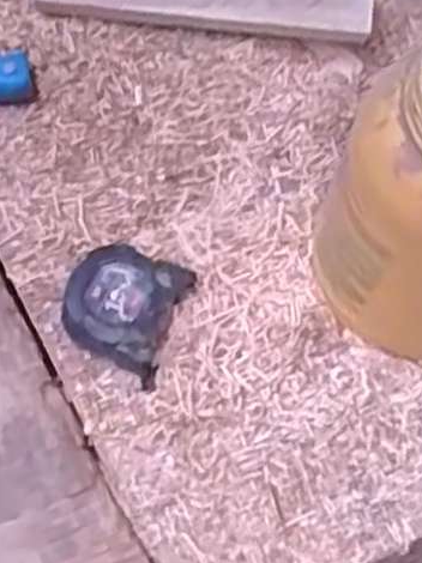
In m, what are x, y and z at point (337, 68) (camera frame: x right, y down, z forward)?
(0.105, -0.178, 0.738)

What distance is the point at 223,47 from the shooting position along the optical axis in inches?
29.04

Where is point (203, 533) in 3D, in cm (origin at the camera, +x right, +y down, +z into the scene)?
(-0.5, 17.2, 57.5)

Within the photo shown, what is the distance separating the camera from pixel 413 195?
50.0cm

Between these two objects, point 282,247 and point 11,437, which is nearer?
point 11,437

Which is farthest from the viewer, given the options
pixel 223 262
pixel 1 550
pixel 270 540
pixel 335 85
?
pixel 335 85

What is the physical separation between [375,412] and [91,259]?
23.3 centimetres

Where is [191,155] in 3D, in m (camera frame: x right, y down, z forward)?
(-0.017, -0.102, 0.695)

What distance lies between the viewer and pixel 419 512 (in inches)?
23.81

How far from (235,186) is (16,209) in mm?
175

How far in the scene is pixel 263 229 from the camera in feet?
2.183

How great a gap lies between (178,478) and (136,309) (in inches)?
4.81

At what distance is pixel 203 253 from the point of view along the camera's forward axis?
64.5 centimetres

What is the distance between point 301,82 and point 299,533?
1.193ft

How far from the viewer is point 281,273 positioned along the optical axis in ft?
2.122

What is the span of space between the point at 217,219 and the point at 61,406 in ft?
0.620

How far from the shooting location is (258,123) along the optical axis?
2.289 ft

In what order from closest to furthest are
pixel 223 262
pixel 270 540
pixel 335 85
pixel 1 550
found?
1. pixel 1 550
2. pixel 270 540
3. pixel 223 262
4. pixel 335 85

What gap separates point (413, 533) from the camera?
0.601 meters

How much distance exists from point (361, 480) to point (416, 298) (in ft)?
0.453

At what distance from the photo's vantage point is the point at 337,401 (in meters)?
0.617

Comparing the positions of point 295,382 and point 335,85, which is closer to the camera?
point 295,382
